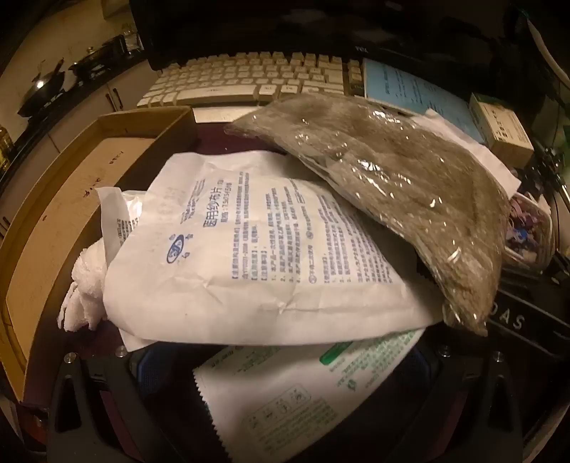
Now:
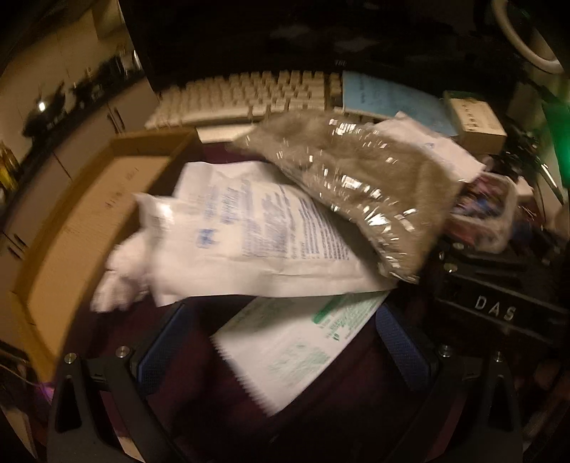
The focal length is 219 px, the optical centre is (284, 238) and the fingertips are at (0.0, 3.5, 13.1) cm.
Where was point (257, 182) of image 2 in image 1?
[261, 175]
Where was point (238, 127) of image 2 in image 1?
[242, 108]
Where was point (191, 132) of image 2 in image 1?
[185, 111]
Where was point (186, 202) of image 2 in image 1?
[161, 198]
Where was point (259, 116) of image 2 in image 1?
[268, 97]
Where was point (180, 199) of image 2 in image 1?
[155, 194]
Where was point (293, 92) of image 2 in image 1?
[307, 74]
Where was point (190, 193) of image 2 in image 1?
[169, 187]
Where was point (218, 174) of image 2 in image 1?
[210, 166]
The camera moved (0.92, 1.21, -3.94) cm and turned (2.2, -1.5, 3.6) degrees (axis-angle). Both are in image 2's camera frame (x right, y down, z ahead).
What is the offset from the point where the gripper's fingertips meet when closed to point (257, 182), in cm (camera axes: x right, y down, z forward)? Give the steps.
Same point in image 1: (261, 175)
Lens distortion: small
Corrected for the turn = (261, 175) rotated by (-2.2, 1.5, -3.6) degrees = (263, 186)
Parallax in x = 263 - 257 = 6 px, too small to triangulate
Estimated depth ≈ 14.0 cm
Right of the camera = (x - centre x) · depth / focal length = (257 - 284) · 14.0 / 219 = -1.7 cm
Down from the camera = (y - centre y) · depth / focal length = (182 - 238) · 14.0 / 219 = -3.6 cm
From the fingertips = (right, down, depth) - fingertips = (-1.7, -3.6, 14.0) - (0.0, 3.5, 13.1) = (-1.7, -7.1, 0.9) cm
Between the fingers? no
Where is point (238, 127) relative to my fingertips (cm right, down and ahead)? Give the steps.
Same point in image 1: (242, 108)
Lens distortion: too large to triangulate
Estimated depth ≈ 25.7 cm
Right of the camera ≈ -5.9 cm
Down from the camera ≈ -14.6 cm
From the fingertips = (right, down, depth) - fingertips = (-5.9, -14.6, 25.7) - (0.0, 3.5, 13.1) = (-5.9, -18.1, 12.6) cm
Between the fingers? no
